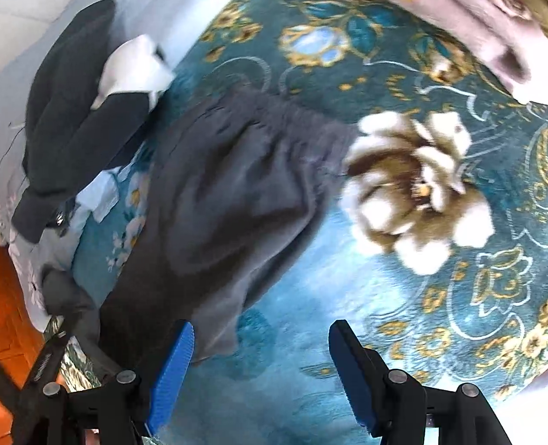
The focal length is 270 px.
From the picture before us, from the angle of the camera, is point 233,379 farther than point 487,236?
Yes

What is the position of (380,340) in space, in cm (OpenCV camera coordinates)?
(11.1, 11.6, 23.6)

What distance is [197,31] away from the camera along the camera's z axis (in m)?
0.307

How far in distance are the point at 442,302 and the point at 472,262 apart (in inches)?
1.93

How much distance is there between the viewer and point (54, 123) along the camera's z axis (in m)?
0.264

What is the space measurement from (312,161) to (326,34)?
0.569 ft

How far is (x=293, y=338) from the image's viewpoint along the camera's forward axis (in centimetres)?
27.6

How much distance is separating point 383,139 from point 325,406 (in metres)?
0.301

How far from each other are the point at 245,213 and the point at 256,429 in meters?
0.308

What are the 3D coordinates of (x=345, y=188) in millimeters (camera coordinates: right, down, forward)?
(68, -34, 249)

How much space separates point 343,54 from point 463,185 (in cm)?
17.9

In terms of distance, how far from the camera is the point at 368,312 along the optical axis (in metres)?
0.242

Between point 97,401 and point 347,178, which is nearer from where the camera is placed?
point 97,401

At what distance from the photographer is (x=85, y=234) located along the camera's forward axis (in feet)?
1.499

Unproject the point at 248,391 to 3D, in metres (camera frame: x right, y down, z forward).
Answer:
(-0.032, 0.223, 0.302)

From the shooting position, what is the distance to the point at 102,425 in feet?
0.136

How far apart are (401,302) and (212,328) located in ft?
0.652

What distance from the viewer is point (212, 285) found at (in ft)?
0.857

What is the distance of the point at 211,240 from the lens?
272mm

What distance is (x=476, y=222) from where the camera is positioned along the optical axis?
19.4cm

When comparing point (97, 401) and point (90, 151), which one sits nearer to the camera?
point (97, 401)

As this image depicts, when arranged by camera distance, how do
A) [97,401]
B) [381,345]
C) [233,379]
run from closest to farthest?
[97,401]
[381,345]
[233,379]

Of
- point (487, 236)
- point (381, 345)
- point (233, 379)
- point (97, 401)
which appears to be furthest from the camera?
point (233, 379)
